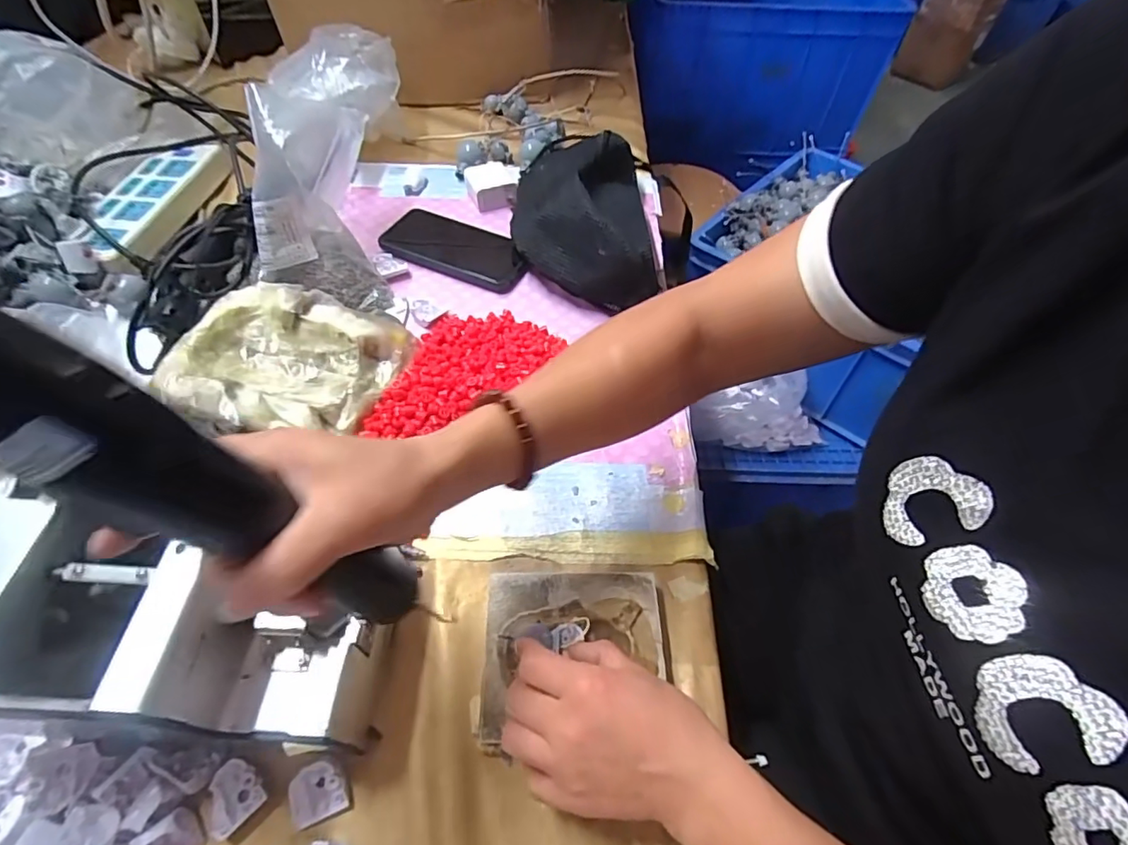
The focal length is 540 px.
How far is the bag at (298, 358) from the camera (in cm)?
46.4
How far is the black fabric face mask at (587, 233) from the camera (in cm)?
58.2
